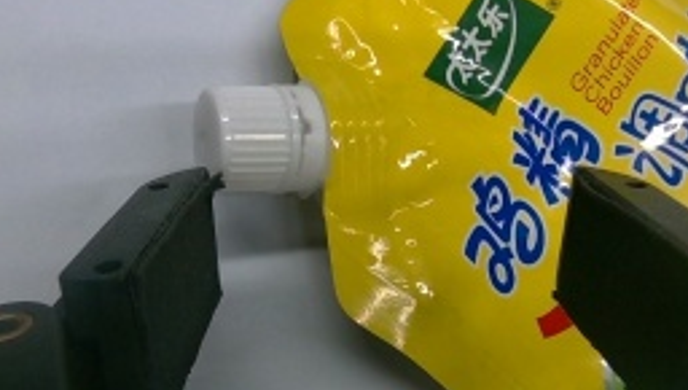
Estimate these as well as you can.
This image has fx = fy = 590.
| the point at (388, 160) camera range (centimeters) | 12.2 |
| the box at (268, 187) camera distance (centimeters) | not visible |
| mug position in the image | not found |
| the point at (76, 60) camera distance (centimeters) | 12.7 |
